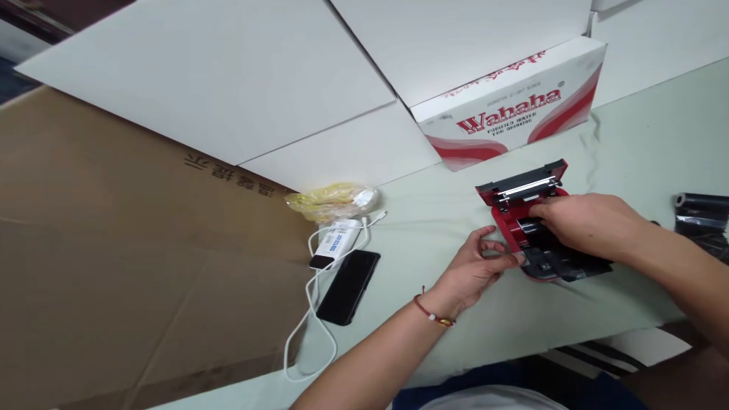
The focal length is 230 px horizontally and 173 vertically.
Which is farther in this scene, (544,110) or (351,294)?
(351,294)

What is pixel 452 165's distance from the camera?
496mm

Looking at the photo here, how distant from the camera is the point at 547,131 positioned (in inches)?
15.19

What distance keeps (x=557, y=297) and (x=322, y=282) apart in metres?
0.451

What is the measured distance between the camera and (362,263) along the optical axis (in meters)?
0.518

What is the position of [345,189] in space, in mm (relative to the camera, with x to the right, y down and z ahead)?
(-39, -47, 579)

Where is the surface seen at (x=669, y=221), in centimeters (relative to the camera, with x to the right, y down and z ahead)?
(44.0, 3.6, 21.0)

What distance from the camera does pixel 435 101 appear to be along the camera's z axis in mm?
382

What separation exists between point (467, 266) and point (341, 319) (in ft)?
1.049

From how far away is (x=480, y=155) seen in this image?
0.457 metres

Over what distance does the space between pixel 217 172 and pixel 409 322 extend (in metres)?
0.469

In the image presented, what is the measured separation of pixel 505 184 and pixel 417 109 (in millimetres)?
259

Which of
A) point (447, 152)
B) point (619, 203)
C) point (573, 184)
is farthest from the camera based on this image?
point (447, 152)

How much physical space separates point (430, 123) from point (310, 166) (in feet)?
0.991

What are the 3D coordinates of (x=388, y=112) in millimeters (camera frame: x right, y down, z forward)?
(43, -222, 427)

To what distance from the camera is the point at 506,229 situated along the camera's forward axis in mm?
287

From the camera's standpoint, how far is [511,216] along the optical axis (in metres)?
0.318

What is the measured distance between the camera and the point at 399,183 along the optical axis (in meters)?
0.603

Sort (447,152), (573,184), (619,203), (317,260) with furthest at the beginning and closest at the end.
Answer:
(317,260), (447,152), (573,184), (619,203)

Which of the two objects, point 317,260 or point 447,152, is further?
point 317,260

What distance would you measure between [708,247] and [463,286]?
13.36 inches

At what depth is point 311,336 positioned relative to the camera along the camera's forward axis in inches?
19.72

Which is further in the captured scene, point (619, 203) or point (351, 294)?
point (351, 294)
